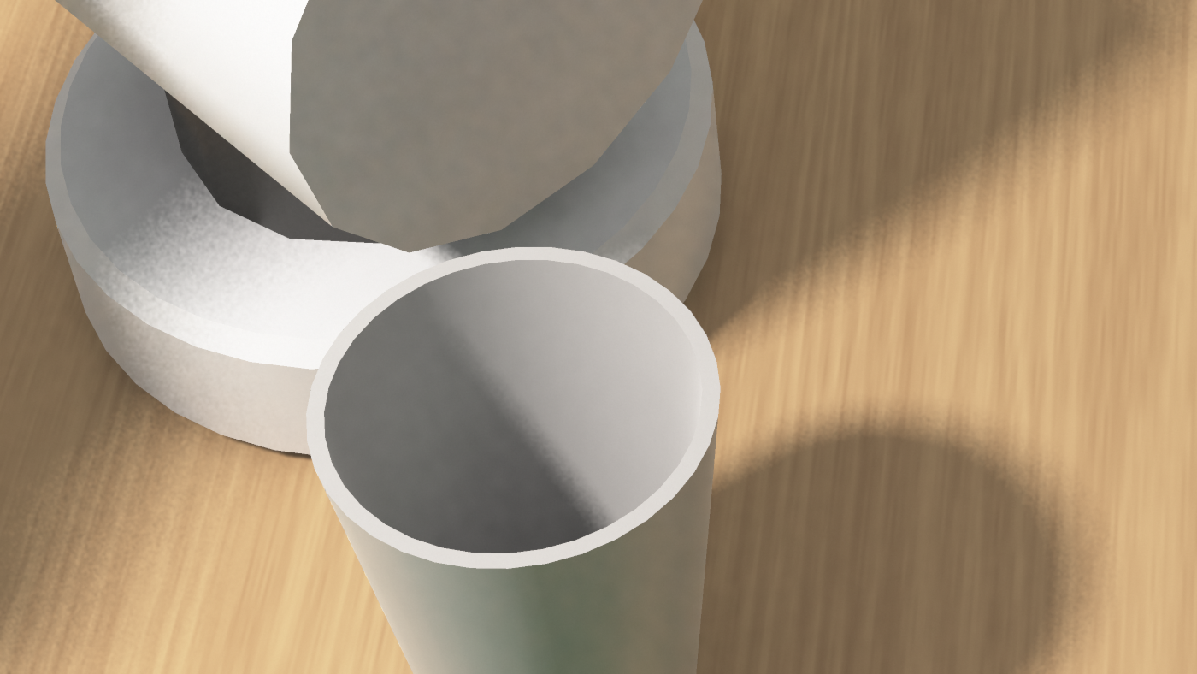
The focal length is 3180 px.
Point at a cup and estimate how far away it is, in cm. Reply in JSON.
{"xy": [523, 459], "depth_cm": 57.7}
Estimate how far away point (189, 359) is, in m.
0.617
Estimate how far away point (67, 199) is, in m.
0.636
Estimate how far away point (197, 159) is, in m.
0.630
